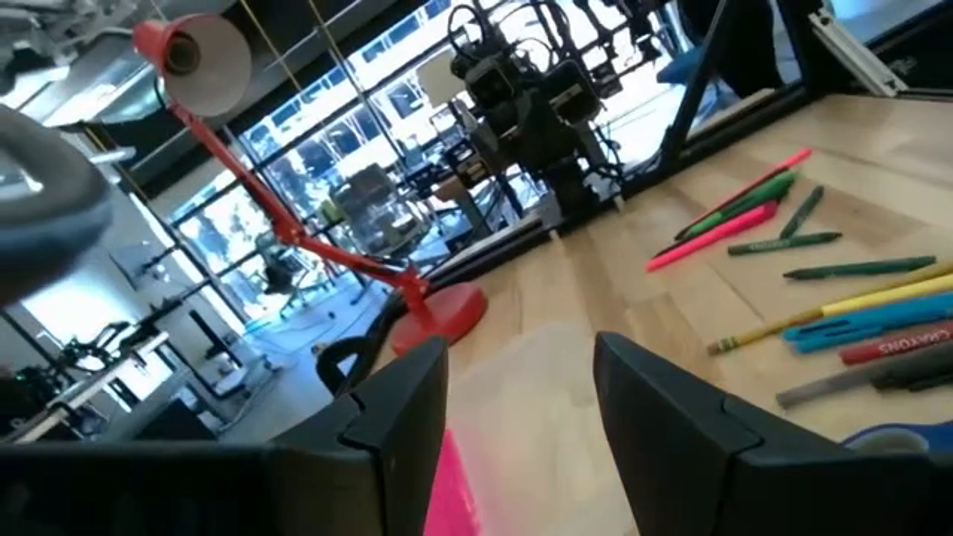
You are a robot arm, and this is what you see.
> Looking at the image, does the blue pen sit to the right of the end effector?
Yes.
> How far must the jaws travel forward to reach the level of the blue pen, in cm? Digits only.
16.6
